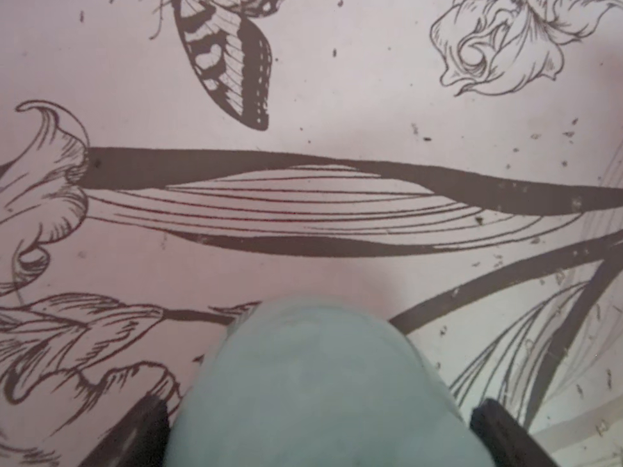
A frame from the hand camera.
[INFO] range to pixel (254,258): 12.1 centimeters.
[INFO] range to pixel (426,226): 12.9 centimeters.
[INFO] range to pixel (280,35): 12.8 centimeters.
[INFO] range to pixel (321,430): 7.5 centimeters.
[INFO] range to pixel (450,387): 12.6 centimeters.
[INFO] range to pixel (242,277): 12.0 centimeters.
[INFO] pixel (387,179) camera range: 12.9 centimeters.
